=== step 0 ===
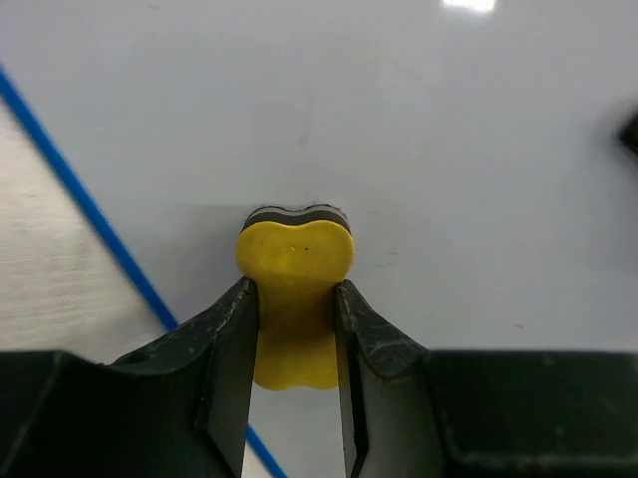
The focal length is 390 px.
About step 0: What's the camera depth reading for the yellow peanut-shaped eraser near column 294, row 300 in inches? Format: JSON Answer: {"estimate_in": 5.5}
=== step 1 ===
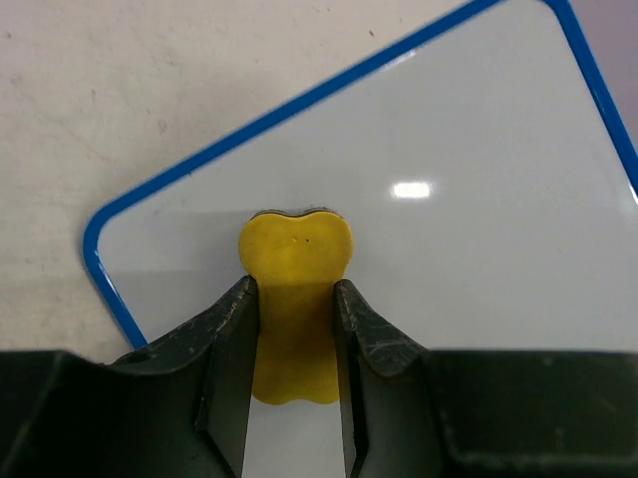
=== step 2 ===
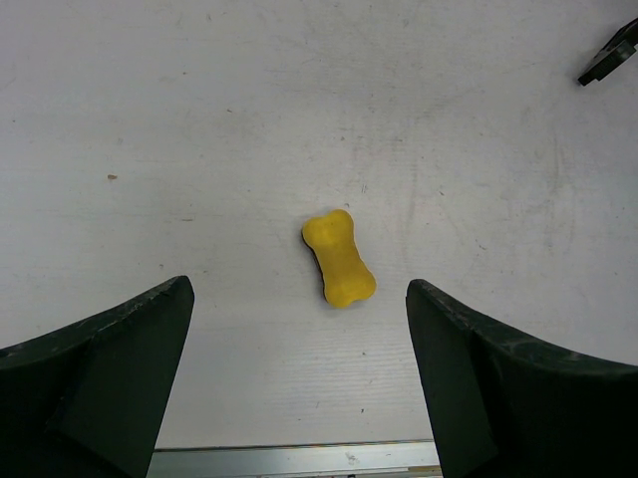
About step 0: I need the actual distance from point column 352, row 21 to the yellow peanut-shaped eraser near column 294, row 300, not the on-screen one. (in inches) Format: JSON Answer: {"estimate_in": 3.8}
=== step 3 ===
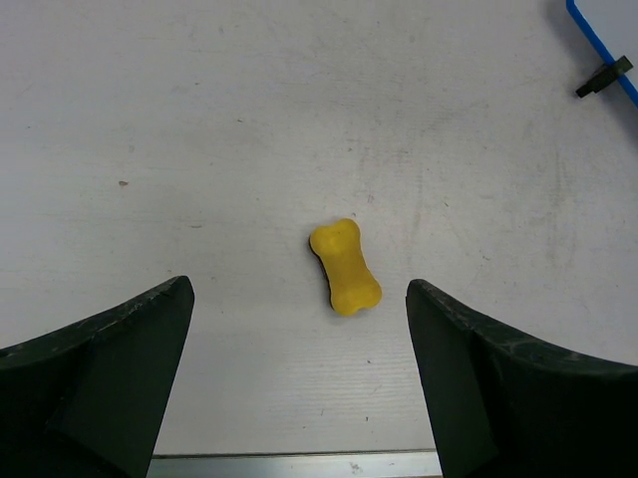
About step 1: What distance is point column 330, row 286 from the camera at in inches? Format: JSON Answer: {"estimate_in": 5.5}
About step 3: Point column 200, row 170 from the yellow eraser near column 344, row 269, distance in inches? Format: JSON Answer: {"estimate_in": 5.5}
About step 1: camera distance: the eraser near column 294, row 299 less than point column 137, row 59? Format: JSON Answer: {"estimate": true}
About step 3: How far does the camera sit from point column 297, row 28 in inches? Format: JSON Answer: {"estimate_in": 13.3}
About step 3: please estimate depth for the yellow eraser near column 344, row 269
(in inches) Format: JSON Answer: {"estimate_in": 11.8}
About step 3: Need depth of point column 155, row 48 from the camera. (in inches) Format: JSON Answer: {"estimate_in": 12.7}
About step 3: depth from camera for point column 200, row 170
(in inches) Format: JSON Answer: {"estimate_in": 12.5}
